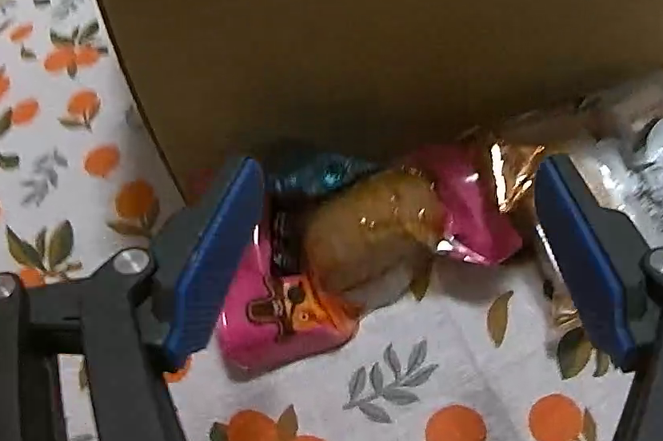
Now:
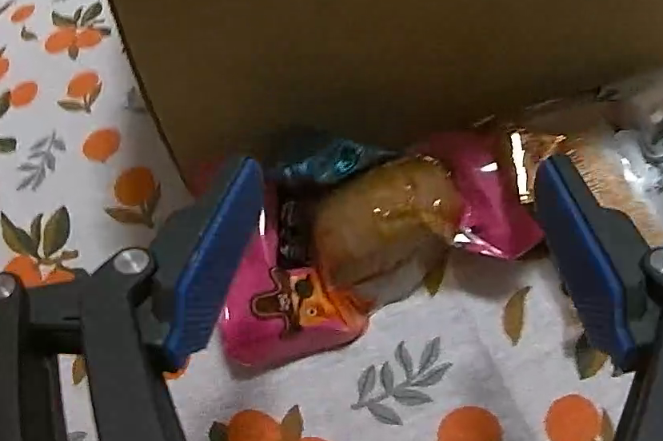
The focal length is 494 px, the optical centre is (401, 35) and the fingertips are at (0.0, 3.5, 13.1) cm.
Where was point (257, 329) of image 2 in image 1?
[252, 334]
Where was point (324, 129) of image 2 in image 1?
[313, 142]
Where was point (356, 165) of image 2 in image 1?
[343, 178]
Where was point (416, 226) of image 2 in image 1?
[400, 235]
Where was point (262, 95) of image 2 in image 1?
[254, 113]
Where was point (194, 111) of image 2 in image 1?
[191, 125]
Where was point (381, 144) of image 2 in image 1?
[368, 157]
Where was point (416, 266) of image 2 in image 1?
[402, 273]
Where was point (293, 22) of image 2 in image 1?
[282, 45]
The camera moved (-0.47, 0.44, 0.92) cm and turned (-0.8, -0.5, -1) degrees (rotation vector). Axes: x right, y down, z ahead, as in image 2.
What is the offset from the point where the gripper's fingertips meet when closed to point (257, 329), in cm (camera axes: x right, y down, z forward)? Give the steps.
In image 1: (252, 334)
Lens distortion: too large to triangulate
Depth ≈ 13.1 cm
Right of the camera ≈ -4.6 cm
Down from the camera ≈ 9.3 cm
Offset = (right, down, depth) − fingertips = (-4.6, 9.3, 13.1) − (0.0, 3.5, 13.1) = (-4.6, 5.8, 0.0) cm
Between the fingers? no
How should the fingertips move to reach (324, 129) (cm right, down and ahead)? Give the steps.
In image 1: (313, 142)
Lens distortion: small
Without the rotation = (313, 142) rotated by (0.8, 0.5, 1) degrees = (316, 133)
Parallax in x = 316 − 324 = -8 px, too small to triangulate
Depth ≈ 18.8 cm
Right of the camera = (x − centre x) × depth / focal length = (324 − 401) × 18.8 / 494 = -2.9 cm
Down from the camera = (y − centre y) × depth / focal length = (129 − 35) × 18.8 / 494 = 3.6 cm
Offset = (right, down, depth) − fingertips = (-2.9, 3.6, 18.8) − (0.0, 3.5, 13.1) = (-2.9, 0.1, 5.7) cm
Between the fingers? no
